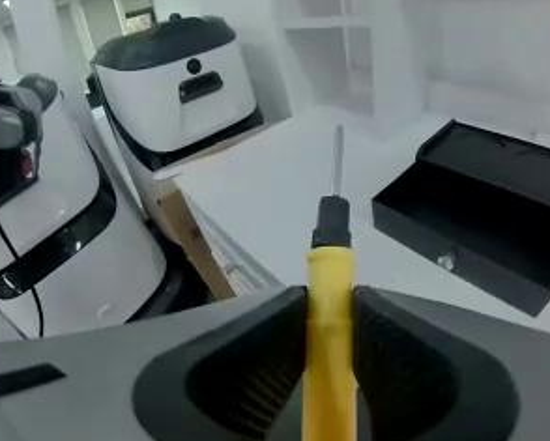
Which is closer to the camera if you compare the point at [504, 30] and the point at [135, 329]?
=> point at [135, 329]
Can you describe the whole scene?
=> A gripper is holding a tool with a yellow handle upright above a white surface. An open black box with a lock sits on the right, and bulky white and black machines stand on the left. Pale shelving or walls fill the background.
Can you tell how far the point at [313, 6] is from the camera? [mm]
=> 581
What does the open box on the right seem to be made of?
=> It seems to be made of black-painted metal.
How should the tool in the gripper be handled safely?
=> Hold it firmly by its yellow handle and keep the thin metal tip pointed away from people and delicate surfaces.
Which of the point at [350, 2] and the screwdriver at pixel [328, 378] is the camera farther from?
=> point at [350, 2]
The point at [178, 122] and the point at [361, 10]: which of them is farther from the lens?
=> point at [178, 122]
